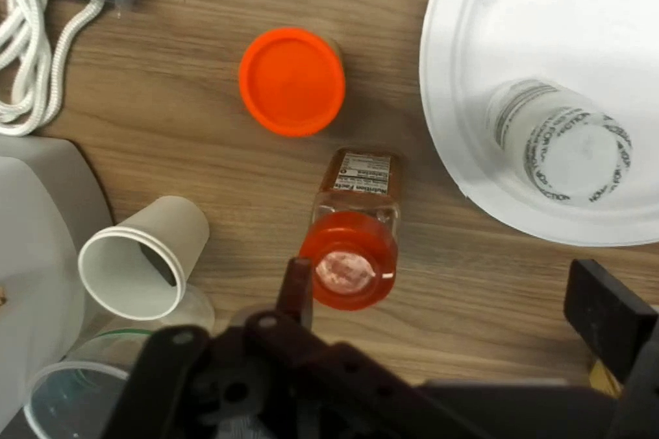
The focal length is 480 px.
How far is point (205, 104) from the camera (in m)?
0.290
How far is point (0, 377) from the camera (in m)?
0.241
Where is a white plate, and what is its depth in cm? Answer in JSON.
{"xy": [645, 39], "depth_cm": 24.7}
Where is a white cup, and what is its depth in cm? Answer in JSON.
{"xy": [137, 288], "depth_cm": 29.8}
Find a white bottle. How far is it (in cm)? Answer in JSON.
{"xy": [564, 144], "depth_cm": 19.3}
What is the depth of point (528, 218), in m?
0.281
